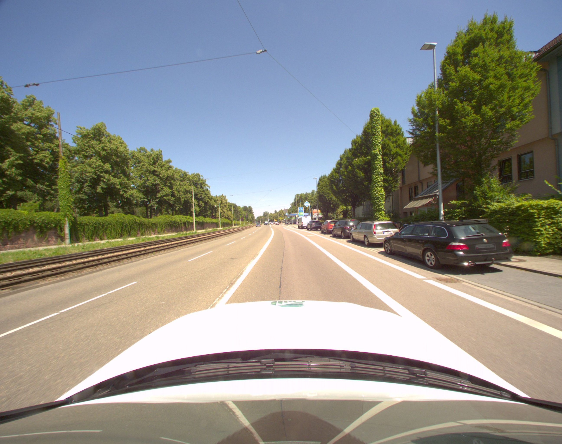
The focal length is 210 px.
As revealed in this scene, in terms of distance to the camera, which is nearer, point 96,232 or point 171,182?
point 96,232

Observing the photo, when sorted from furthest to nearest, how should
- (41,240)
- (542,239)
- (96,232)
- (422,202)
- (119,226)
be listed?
(119,226) → (96,232) → (41,240) → (422,202) → (542,239)

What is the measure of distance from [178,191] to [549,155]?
46.1 meters

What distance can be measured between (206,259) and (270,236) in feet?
42.6

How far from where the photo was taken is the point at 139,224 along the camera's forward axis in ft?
98.6

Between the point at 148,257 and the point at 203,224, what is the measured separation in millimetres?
46795

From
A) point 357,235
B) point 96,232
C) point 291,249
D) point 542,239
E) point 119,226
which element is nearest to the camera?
point 542,239

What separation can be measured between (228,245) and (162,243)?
8588mm

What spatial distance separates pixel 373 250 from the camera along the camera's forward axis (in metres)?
11.2

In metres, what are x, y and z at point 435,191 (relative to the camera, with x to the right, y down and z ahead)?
(11.20, -2.15, 15.61)

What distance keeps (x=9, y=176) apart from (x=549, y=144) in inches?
1460

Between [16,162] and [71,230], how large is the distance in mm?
6751

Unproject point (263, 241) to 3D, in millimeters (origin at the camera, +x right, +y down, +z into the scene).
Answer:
(-1701, 1608, 16423)

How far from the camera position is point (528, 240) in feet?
24.1

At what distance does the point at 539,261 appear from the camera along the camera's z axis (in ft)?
21.0

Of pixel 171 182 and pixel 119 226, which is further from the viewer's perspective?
pixel 171 182

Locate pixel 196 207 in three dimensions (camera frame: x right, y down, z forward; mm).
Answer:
(-22203, -3371, 52809)

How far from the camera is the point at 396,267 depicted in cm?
717

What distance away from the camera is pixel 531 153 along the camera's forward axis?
37.0ft

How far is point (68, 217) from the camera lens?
65.6ft

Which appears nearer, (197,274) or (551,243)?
(197,274)

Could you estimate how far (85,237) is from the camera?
22.2 m

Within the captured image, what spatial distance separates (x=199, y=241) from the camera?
2054cm
